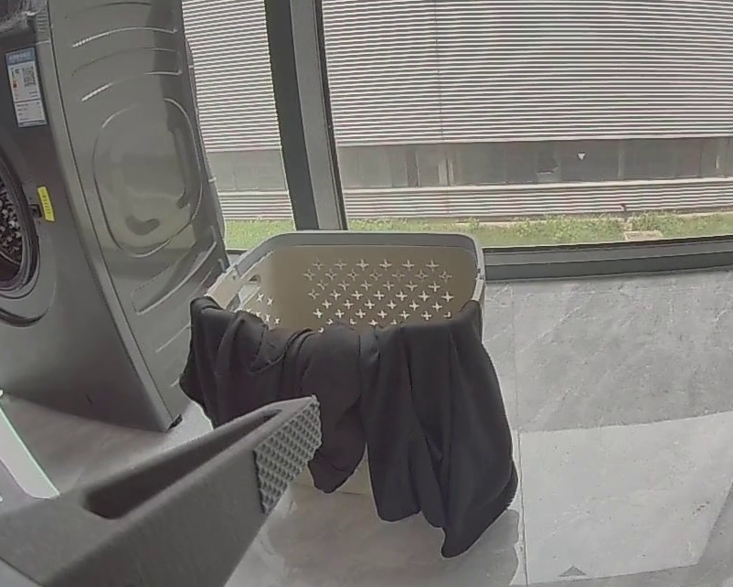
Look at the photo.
> Compute the norm of the vector from pixel (96, 186) to the basket near (352, 283). No need to be exact.
18 inches
> depth of pixel (140, 289)
No need to be exact.
34 inches
> For this image, is the basket near (352, 283) less than 70 inches away from the camera? (Y/N)
Y
> Guess how far the clothes near (379, 405) is from the lens. No need to be exact.
23 inches
> Give me the depth of pixel (433, 123). No need to be exact.
45 inches
> quick check: pixel (214, 140) or pixel (111, 20) closer to cam?
pixel (111, 20)
> how far away is pixel (96, 186) from the camera in this shot
No need to be exact.
29 inches
> Tell me how far into the scene pixel (610, 474) sits, measured from the camera. No need to be exact.
28 inches
